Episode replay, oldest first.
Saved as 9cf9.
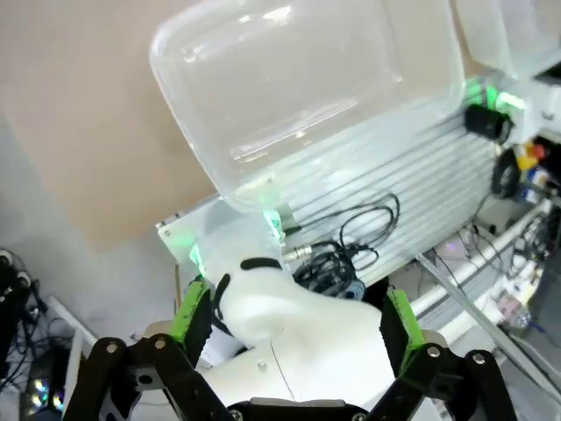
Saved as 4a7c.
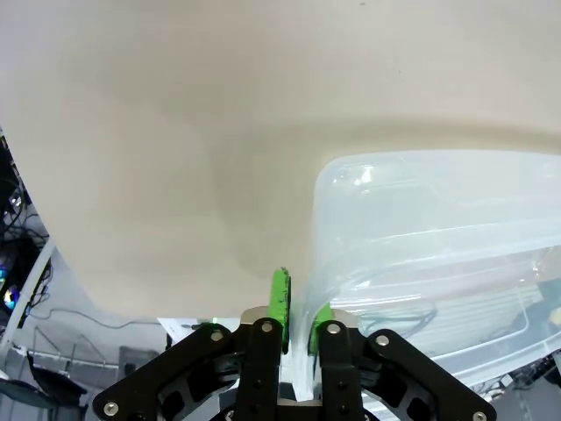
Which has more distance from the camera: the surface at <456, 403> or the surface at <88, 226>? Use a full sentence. In this photo, of the surface at <88, 226> and the surface at <456, 403>, the more distant one is the surface at <88, 226>.
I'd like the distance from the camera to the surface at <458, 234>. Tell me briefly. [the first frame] The surface at <458, 234> is at a depth of 85 cm.
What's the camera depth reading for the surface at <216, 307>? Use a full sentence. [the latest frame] Seen from the camera, the surface at <216, 307> lies at a depth of 28 cm.
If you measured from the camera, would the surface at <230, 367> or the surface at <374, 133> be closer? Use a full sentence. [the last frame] Checking the surface at <230, 367> against the surface at <374, 133>, the one with less depth is the surface at <230, 367>.
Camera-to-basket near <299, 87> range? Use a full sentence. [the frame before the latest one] The picture puts the basket near <299, 87> at a depth of 38 cm.
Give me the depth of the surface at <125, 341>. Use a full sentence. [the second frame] Relative to the camera, the surface at <125, 341> sits at a depth of 205 cm.
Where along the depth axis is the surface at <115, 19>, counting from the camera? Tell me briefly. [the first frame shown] The depth at the surface at <115, 19> is 27 cm.
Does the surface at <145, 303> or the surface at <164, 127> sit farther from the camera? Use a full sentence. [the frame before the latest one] Comparing how far the surface at <145, 303> and the surface at <164, 127> are from the camera, the farther is the surface at <145, 303>.
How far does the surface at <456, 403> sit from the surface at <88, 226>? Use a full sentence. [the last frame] The surface at <88, 226> and the surface at <456, 403> sit about 25 cm from each other.
